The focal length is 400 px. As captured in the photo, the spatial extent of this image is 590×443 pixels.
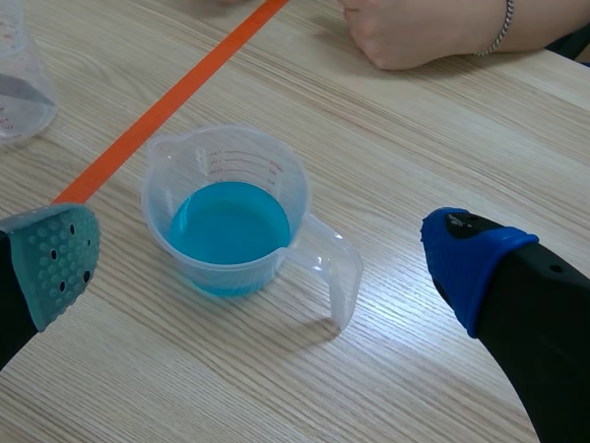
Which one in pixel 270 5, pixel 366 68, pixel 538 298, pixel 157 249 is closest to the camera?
pixel 538 298

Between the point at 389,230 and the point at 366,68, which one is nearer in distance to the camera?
the point at 389,230

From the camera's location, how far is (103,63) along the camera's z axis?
36.9 cm

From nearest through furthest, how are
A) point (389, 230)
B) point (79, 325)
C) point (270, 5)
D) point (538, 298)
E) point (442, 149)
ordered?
point (538, 298)
point (79, 325)
point (389, 230)
point (442, 149)
point (270, 5)

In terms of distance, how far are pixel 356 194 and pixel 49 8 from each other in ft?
1.193

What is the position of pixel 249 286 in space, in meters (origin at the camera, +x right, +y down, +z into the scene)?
(-0.029, 0.041, 0.253)

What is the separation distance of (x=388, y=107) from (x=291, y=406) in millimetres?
277

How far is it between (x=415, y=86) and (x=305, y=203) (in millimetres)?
245

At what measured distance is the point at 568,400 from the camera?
0.069 metres

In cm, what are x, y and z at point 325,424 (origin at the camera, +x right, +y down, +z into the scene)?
(1.9, 12.9, 25.4)

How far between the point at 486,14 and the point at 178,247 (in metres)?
0.364

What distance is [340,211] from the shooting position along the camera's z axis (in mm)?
325

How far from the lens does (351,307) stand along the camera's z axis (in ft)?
0.866

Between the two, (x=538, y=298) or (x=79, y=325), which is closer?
(x=538, y=298)

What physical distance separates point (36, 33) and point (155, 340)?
326mm

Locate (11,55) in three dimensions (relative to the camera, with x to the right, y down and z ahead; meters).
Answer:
(-0.183, -0.107, 0.251)

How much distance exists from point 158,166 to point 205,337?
0.119 meters

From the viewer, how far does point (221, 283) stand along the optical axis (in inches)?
9.20

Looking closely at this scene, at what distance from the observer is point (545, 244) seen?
330 mm

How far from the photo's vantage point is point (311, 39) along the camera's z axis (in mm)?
414

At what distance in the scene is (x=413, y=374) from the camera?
0.273 meters

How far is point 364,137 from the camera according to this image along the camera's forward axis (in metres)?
0.361

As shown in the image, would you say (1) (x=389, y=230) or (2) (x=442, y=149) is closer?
(1) (x=389, y=230)
